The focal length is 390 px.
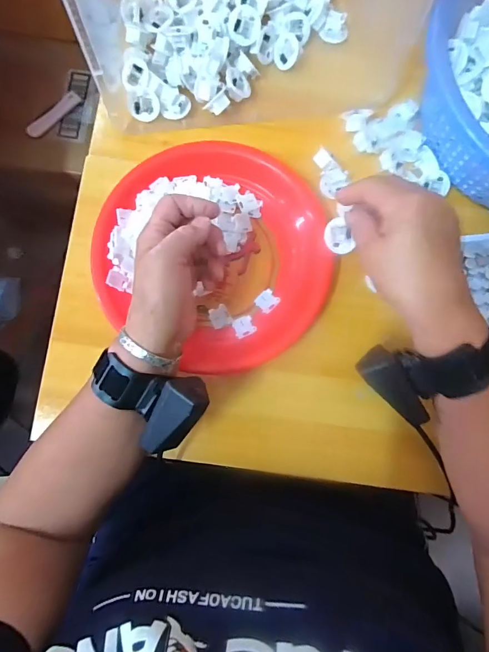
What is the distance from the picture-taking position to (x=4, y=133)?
0.81 m

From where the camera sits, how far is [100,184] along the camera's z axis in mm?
419

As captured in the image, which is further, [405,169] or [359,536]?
[405,169]

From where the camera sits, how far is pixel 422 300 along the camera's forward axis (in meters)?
0.29

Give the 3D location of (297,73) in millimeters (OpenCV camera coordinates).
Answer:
(59, -286, 446)

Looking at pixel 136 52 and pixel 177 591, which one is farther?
pixel 136 52

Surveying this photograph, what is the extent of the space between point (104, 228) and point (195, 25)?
234mm

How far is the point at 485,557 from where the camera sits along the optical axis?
0.32 m

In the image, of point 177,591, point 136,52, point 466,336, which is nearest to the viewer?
point 177,591

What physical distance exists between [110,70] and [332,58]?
246 mm

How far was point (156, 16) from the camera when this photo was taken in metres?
0.42

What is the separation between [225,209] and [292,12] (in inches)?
9.50

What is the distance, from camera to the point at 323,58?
44.7 cm

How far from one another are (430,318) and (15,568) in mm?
357

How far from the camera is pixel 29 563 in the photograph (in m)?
0.29

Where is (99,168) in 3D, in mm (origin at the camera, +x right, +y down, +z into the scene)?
(-155, -168, 420)

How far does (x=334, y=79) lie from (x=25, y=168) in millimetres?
728

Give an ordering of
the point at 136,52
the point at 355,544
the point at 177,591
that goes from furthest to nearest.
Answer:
the point at 136,52 > the point at 355,544 > the point at 177,591

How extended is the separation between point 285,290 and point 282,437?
0.15 meters

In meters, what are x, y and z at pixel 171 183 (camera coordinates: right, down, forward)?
(-0.075, -0.147, 0.407)

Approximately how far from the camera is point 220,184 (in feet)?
1.35

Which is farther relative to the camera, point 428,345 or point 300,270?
point 300,270

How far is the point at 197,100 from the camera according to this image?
41.0cm
